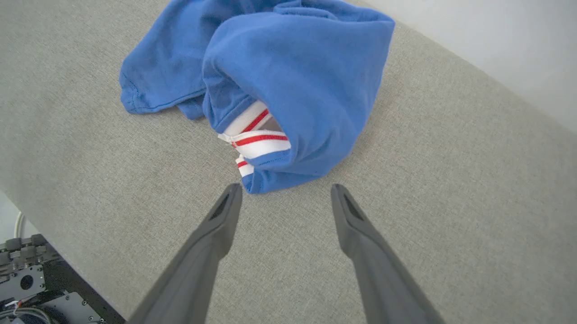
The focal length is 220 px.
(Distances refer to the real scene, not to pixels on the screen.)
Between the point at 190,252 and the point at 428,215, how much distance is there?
22.2cm

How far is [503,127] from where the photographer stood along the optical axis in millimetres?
258

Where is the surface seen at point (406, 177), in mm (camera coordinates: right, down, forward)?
(119, -1, 224)

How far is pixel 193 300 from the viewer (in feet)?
0.198

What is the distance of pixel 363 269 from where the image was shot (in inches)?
2.93

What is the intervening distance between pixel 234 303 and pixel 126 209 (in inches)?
5.44

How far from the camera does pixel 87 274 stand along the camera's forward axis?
20.3cm

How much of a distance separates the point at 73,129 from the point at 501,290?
464mm

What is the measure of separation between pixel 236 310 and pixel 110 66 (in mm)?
293

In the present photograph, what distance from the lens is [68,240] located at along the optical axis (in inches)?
8.28

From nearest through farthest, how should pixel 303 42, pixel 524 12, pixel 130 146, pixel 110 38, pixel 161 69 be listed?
pixel 303 42 < pixel 161 69 < pixel 130 146 < pixel 110 38 < pixel 524 12

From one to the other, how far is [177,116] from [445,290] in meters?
0.311

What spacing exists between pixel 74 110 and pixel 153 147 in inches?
4.22

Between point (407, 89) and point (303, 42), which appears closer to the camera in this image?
point (303, 42)

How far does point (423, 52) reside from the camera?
0.949ft

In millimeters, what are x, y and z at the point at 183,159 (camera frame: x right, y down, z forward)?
(-106, -20, 219)

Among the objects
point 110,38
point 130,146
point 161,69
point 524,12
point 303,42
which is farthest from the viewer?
point 524,12

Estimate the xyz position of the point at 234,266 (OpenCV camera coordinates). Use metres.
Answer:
(-0.050, 0.080, 0.200)

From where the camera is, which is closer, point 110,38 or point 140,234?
point 140,234

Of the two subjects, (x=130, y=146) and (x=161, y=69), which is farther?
(x=130, y=146)

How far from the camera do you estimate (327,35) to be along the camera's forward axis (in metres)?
0.139

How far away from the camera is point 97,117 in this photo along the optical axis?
0.750ft

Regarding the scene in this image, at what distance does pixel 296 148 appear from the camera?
0.145 m
